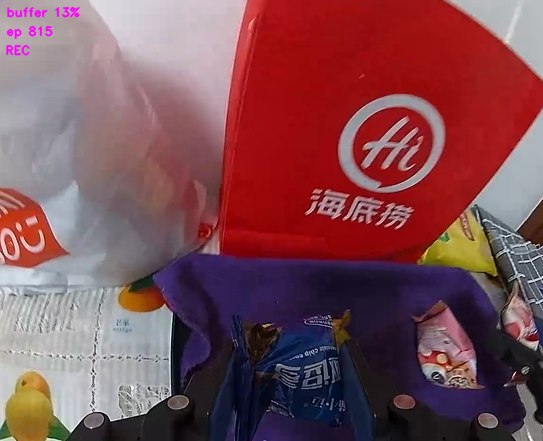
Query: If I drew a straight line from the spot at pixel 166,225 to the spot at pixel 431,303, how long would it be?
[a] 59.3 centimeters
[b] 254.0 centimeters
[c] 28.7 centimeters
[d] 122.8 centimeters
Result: c
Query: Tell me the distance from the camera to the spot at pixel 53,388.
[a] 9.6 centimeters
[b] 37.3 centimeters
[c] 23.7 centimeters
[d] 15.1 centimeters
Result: d
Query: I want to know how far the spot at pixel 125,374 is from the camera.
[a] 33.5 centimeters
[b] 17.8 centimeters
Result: b
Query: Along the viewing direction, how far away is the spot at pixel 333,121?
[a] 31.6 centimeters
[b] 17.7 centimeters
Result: b
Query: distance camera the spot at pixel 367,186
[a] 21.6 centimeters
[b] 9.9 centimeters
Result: a
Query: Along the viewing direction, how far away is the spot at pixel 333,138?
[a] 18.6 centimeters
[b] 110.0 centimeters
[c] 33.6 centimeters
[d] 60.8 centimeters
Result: a
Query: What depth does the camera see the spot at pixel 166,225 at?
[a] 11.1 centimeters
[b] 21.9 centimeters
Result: b
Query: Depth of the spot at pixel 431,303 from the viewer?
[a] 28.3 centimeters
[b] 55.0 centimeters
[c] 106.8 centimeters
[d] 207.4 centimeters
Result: a
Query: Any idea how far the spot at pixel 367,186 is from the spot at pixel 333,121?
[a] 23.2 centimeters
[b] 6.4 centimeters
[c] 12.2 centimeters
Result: b
